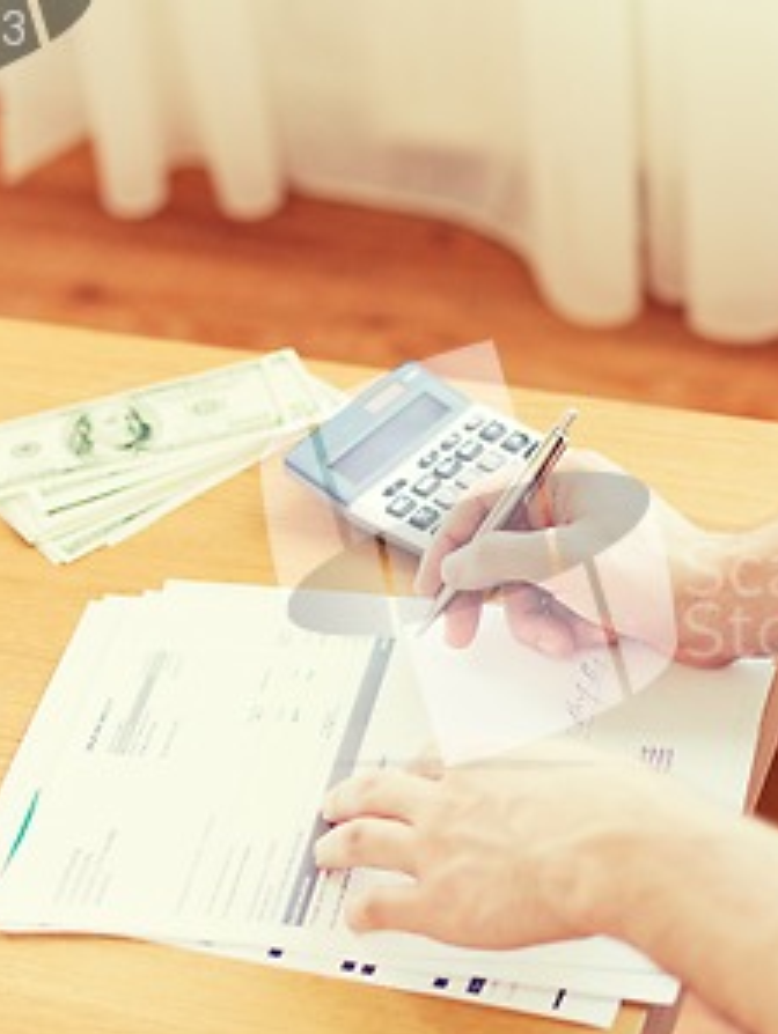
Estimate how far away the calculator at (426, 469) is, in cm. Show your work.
Opposite edges: (283, 462), (540, 437)
Actual span ≈ 14.1 cm
Apparent span = √((540 - 283)² + (462 - 437)²) = 258 px
Focal length ≈ 2190 px
Depth = focal length · actual span / apparent span = 2190 · 14.1 / 258 = 119.7 cm
